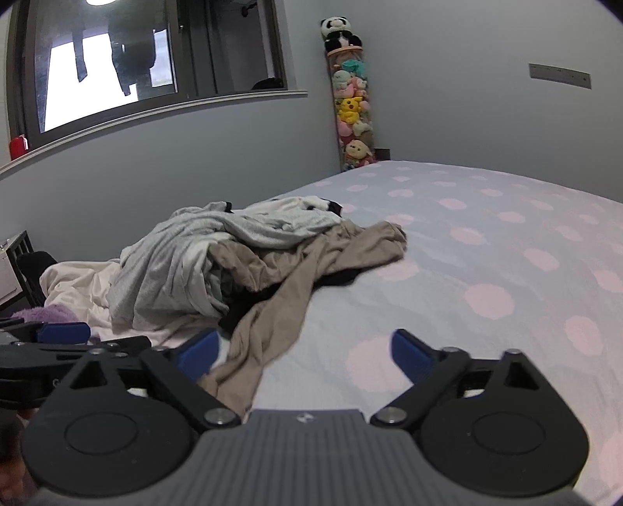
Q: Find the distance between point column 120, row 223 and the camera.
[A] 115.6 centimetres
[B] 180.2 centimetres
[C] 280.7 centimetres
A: [A] 115.6 centimetres
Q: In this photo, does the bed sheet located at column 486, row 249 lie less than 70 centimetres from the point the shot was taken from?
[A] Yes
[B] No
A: [A] Yes
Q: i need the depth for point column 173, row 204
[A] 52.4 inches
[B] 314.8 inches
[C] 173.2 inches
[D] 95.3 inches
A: [A] 52.4 inches
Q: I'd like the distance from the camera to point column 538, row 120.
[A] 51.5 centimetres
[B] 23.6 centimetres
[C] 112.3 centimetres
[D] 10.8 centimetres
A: [C] 112.3 centimetres
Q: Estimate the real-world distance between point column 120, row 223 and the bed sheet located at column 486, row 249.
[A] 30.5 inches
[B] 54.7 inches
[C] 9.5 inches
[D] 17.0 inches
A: [B] 54.7 inches
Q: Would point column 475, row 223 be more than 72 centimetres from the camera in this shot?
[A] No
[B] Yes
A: [A] No
